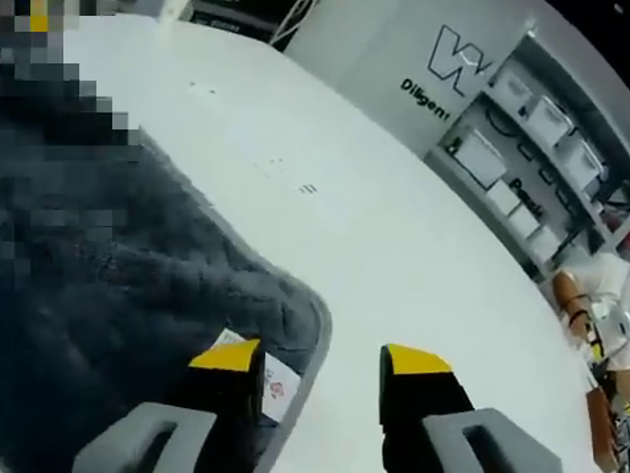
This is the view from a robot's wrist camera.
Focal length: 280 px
Prompt: Quick one: depth of pixel column 188, row 79?
Response: 32.1 centimetres

Prompt: Say whether pixel column 135, row 287 sits closer to the lens than pixel column 126, row 66 does.
Response: Yes

Prompt: Checking: how far is pixel column 494, row 68 from my camera right now?
Response: 165.1 centimetres

Prompt: Where along the depth axis is pixel column 486, row 56, counting from the camera?
Response: 164.6 centimetres

Prompt: Camera distance of pixel column 218, row 361?
Response: 8.8 centimetres

Prompt: I need the actual distance from pixel column 486, row 56 to pixel column 188, row 79, not the on-screen one.
Response: 245.3 centimetres

